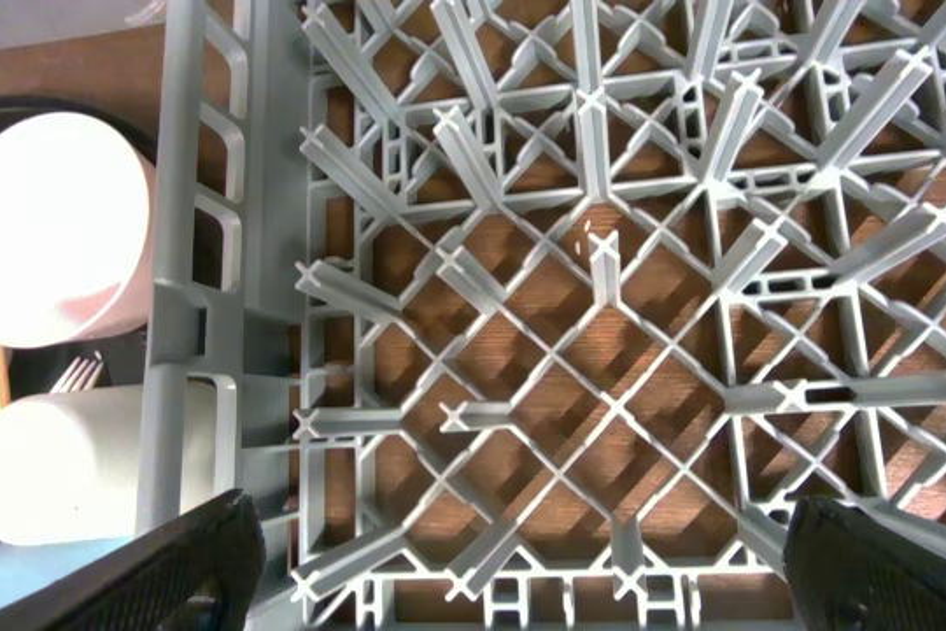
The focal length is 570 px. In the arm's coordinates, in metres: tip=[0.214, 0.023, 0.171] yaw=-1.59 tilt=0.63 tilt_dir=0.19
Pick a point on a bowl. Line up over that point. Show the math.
Bowl: at (58, 228)
Spot straight below the gripper: (582, 459)
Gap right in the image ≈ -0.296 m
Gap up in the image ≈ 0.122 m
Image right, in the arm's axes = (cos(yaw), sin(yaw)) = (cos(-1.59), sin(-1.59)) = (-0.019, -1.000)
Image up, in the arm's axes = (-sin(yaw), cos(yaw)) = (1.000, -0.019)
Move = gap right × image right + gap up × image up = -0.296 × (-0.019, -1.000) + 0.122 × (1.000, -0.019) = (0.128, 0.294) m
Goal = tip + move = (0.214, 0.023) + (0.128, 0.294) = (0.342, 0.317) m
Length of the move = √(0.128² + 0.294²) = 0.321 m
Lined up to begin with (within 0.02 m)? 0.321 ≥ 0.02, so no
